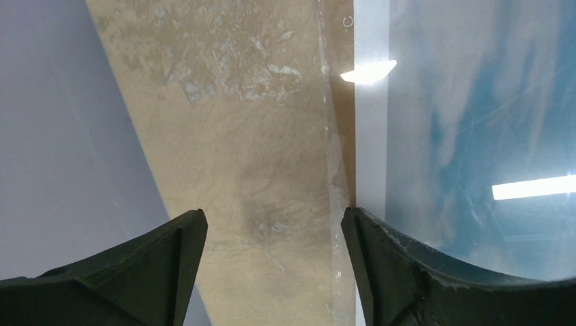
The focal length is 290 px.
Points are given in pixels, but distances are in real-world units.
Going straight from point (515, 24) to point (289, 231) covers 0.141 meters.
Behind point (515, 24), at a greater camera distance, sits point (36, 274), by 0.063 meters.
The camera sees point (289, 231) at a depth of 0.174 meters.
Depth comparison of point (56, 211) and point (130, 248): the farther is point (56, 211).
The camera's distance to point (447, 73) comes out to 0.118 meters.
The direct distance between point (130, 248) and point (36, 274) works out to 0.132 meters.
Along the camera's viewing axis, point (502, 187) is 0.123 meters out.
